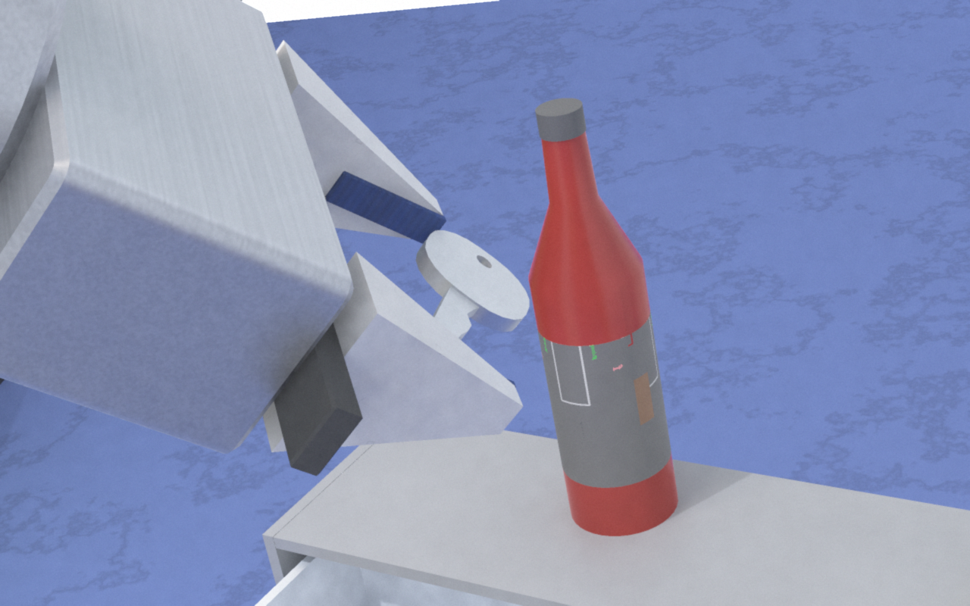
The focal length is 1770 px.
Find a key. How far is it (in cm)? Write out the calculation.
Pixel: (470, 285)
Endpoints: (419, 249), (513, 329)
Span in the image = sqrt((513 - 419)^2 + (329 - 249)^2) = 123 px
Real span: about 2.5 cm
Depth = focal length * real span / span in the image = 1770 * 2.5 / 123 = 36.0 cm
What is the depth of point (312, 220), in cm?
29.5
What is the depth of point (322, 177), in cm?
36.4
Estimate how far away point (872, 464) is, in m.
2.239
